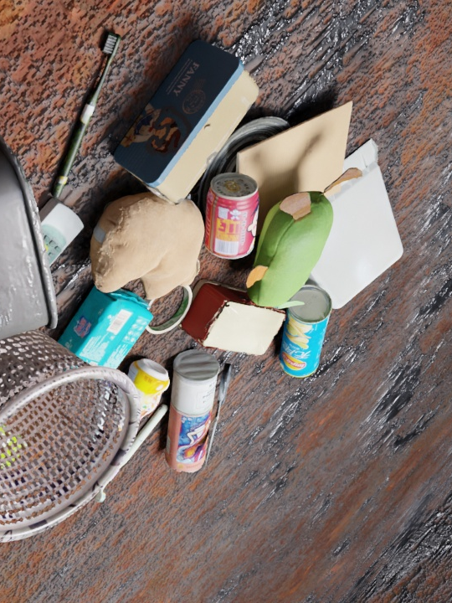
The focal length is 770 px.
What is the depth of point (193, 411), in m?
1.19
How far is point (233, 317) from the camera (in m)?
1.12
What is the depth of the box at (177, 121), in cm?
86.6
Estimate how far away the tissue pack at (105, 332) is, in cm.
99.8
